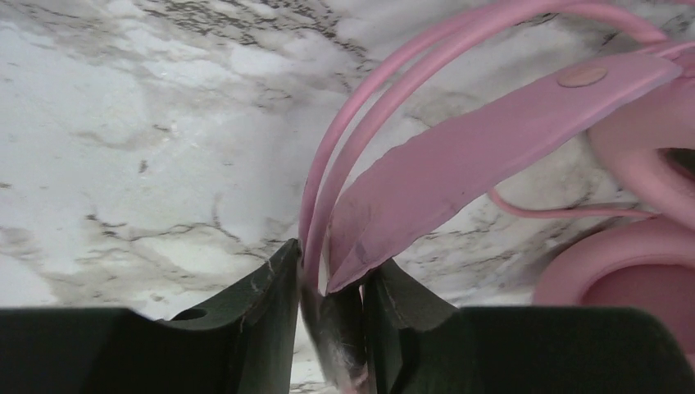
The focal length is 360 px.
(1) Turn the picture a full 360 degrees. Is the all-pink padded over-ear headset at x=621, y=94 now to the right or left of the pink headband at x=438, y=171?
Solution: Right
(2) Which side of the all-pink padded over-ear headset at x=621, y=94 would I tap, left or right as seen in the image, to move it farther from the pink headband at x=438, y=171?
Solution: Left
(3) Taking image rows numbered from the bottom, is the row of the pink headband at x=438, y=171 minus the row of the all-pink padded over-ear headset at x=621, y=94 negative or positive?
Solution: Negative
